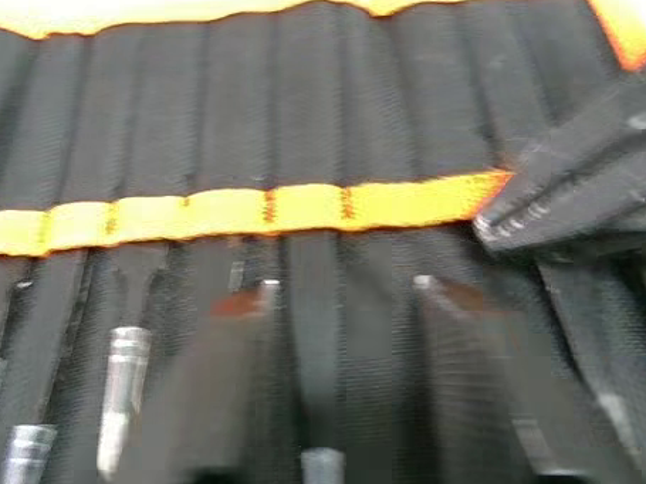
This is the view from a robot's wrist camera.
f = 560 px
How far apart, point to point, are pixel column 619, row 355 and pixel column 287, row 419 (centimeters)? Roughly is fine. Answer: 6 centimeters
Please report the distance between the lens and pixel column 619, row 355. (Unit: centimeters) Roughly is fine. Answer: 10 centimeters
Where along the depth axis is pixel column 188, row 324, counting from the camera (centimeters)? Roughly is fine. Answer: 10 centimeters
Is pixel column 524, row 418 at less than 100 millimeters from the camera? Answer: yes
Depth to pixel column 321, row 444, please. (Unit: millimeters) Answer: 92 millimeters
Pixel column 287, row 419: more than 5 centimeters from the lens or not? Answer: yes
